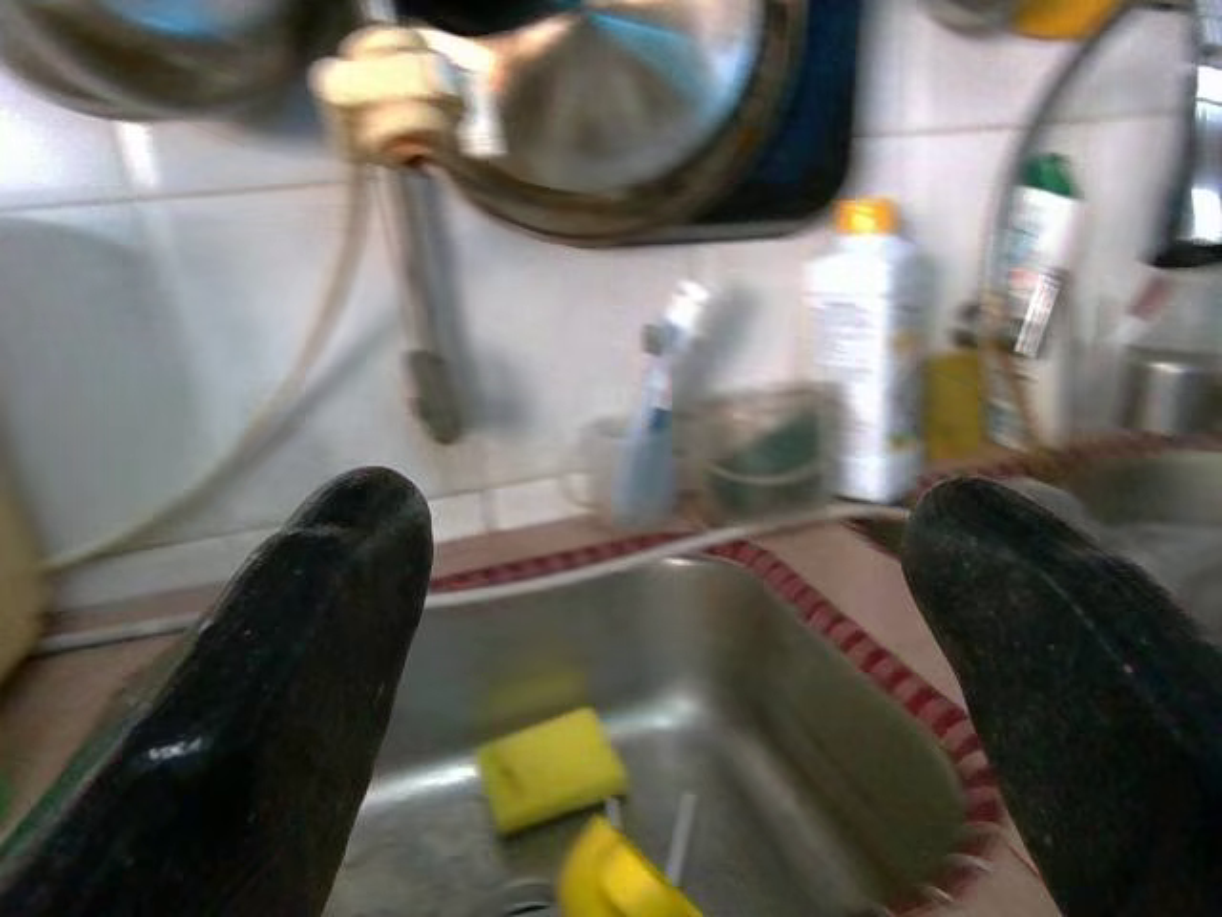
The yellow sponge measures 92 mm across.
